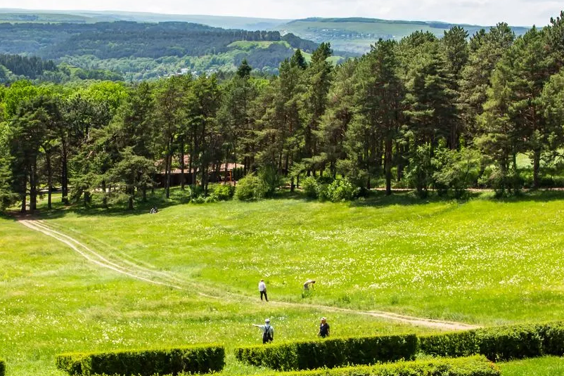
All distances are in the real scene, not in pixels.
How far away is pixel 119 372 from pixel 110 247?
46157 millimetres

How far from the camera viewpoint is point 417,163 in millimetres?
80614

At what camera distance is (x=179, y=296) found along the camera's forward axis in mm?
45624

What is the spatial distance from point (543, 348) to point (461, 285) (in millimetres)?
17699

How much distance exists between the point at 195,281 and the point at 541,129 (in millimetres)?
43570

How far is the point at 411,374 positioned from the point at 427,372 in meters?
0.43

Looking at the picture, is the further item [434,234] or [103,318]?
[434,234]

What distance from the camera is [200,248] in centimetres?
6587

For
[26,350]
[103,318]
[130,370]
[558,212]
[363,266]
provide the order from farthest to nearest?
1. [558,212]
2. [363,266]
3. [103,318]
4. [26,350]
5. [130,370]

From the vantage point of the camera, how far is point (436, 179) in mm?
77792

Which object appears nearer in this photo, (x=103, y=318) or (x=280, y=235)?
(x=103, y=318)

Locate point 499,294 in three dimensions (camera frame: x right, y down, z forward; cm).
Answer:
(1190, 586, 4116)

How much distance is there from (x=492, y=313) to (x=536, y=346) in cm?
1070

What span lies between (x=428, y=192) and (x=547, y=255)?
99.7 feet

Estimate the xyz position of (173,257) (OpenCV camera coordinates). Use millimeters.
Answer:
(-9297, 5952, 62188)

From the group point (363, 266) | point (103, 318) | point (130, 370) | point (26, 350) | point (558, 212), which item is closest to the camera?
point (130, 370)

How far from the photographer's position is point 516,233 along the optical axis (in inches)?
2330

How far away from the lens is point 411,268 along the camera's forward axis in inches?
2035

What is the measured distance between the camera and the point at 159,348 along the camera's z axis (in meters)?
25.8

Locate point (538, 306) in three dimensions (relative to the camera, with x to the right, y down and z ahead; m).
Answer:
(12.88, 6.02, 37.90)

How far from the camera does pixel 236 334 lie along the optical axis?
3462 cm

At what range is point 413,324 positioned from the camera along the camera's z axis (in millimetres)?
35636
